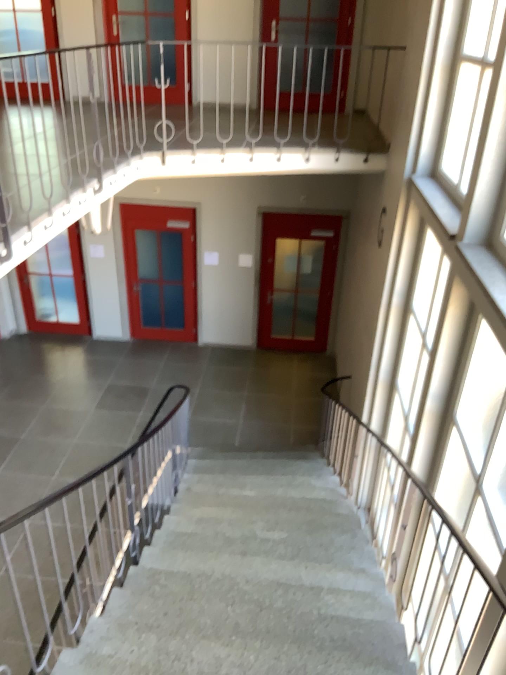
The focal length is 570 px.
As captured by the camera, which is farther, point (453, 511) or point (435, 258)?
point (435, 258)

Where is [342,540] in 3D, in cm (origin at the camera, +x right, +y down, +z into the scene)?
(67, 156, 420)

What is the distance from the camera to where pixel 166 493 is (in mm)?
4742

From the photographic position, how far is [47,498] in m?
2.34

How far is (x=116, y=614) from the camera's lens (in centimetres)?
289

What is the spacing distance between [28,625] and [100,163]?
127 inches

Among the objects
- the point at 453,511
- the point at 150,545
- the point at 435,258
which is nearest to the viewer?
the point at 453,511

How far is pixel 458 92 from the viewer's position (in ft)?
12.7

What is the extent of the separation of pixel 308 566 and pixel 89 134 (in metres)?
3.41

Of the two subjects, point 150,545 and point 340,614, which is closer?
point 340,614

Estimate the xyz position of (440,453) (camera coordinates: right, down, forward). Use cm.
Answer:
(125, 82, 377)

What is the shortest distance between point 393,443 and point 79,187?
3.15 metres

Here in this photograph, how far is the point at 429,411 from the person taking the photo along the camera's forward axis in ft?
12.8

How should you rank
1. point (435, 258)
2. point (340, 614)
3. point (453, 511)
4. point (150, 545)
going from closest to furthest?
point (340, 614) → point (453, 511) → point (150, 545) → point (435, 258)

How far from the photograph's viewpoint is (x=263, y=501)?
490cm

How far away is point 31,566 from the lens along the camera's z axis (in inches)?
86.7

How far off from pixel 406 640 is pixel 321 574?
76cm

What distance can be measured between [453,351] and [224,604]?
6.67 feet

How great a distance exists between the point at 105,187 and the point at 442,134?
102 inches

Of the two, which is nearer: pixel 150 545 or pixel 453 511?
pixel 453 511

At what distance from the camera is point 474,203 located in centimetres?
310

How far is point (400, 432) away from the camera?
4660mm

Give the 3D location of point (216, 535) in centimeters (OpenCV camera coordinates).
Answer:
(-26, 149, 411)
